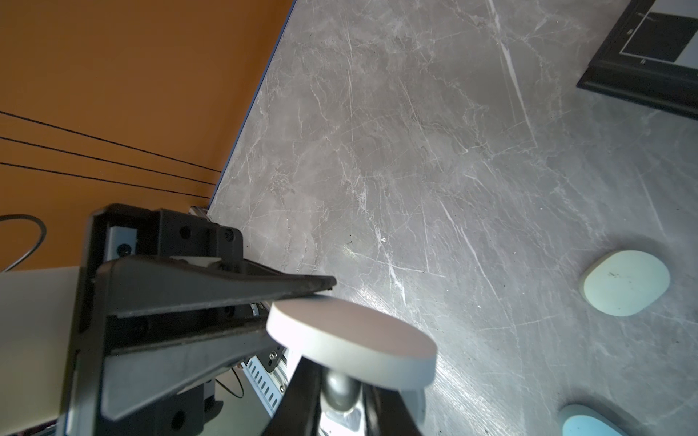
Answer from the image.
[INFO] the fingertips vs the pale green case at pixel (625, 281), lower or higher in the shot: lower
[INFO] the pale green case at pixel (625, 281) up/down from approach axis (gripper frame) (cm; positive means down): 5.8
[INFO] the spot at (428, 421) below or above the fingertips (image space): below
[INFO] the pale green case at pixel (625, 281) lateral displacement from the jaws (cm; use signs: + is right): 24.8
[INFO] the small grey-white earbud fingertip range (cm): 2.1
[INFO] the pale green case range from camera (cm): 21.0
